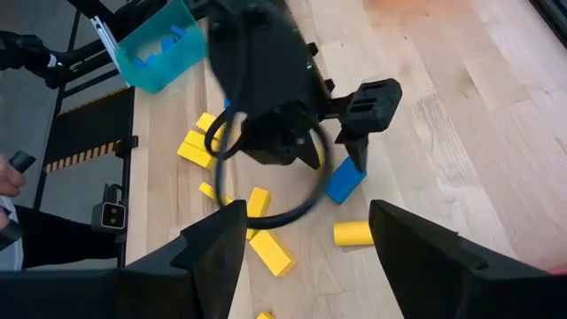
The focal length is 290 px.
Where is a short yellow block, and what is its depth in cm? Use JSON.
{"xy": [259, 200], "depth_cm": 42.9}
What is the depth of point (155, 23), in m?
0.611
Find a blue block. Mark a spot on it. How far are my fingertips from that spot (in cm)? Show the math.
Where the fingertips would meet: pixel (312, 209), depth: about 10.9 cm
Blue block: pixel (347, 177), depth: about 38.4 cm
Forward = object depth - fingertip depth = 38.4 - 10.9 = 27.5 cm
Right of the fingertips: about 7.4 cm
Down from the fingertips: about 0.4 cm
Total distance = sqrt(forward^2 + right^2 + down^2) = sqrt(27.5^2 + 7.4^2 + 0.4^2) = 28.5 cm
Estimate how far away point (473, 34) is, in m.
0.422
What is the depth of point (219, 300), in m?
0.073
